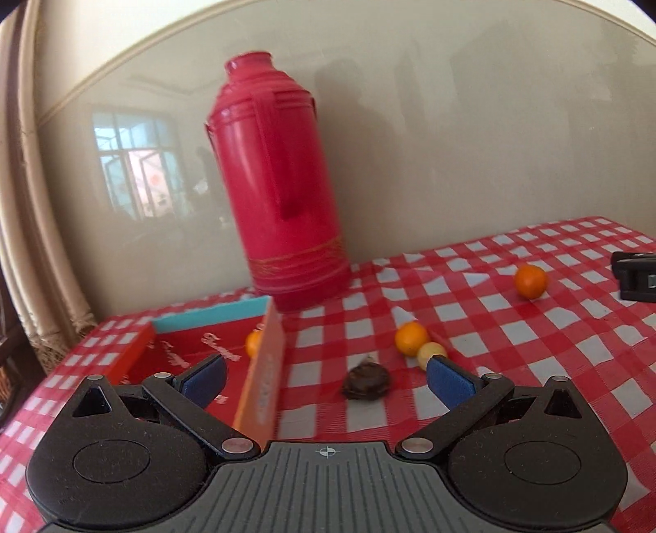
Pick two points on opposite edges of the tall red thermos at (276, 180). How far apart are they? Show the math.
Real size ≈ 13.4 cm
Edge pixels: (228, 195), (326, 165)
Size in the image = √((326 − 228)² + (195 − 165)²) = 102 px
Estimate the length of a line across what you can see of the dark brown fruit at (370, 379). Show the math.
Real size ≈ 3.7 cm
Edge pixels: (344, 378), (390, 381)
Size in the image = √((390 − 344)² + (381 − 378)²) = 46 px
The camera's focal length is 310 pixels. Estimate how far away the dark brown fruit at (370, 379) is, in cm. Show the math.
Distance = focal length × real size / size in the image = 310 × 3.7 / 46 = 24.9 cm
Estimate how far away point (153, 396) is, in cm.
7.7
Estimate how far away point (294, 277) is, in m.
0.394
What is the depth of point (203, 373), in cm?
11.2
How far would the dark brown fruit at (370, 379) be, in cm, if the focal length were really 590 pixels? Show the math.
Distance = focal length × real size / size in the image = 590 × 3.7 / 46 = 47.5 cm
